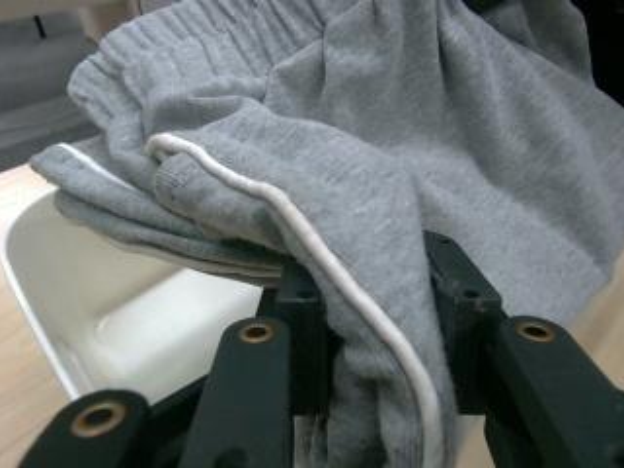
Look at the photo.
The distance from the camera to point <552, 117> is 148 mm.
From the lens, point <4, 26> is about 2018 mm away.
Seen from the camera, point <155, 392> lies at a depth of 249 mm.
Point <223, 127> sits 118 mm from the camera.
